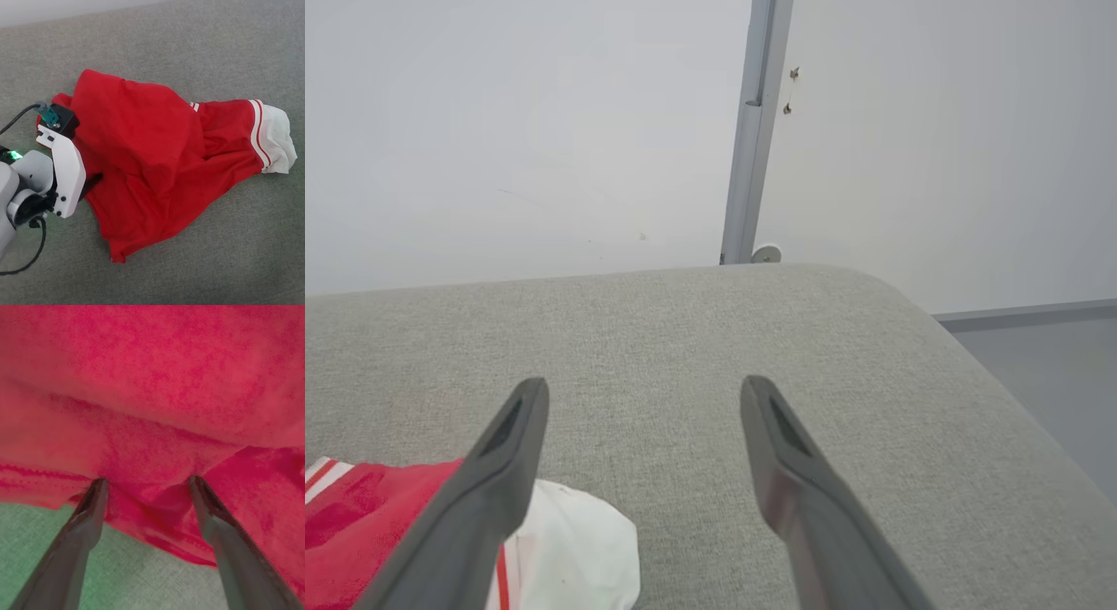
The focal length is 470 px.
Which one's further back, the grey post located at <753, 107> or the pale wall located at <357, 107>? the grey post
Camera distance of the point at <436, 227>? 48.8 cm
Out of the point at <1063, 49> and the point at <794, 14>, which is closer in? the point at <794, 14>
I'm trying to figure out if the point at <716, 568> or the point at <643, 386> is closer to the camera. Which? the point at <716, 568>
